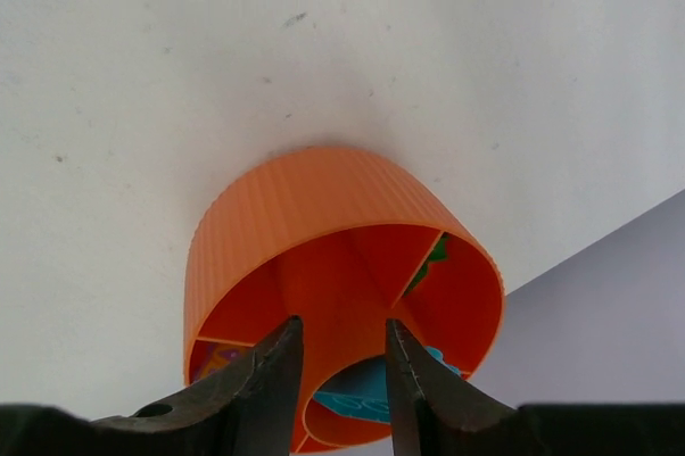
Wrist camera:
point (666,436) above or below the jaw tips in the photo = below
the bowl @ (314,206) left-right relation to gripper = left
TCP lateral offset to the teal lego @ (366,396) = right by 0.9 centimetres
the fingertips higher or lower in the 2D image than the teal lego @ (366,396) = higher
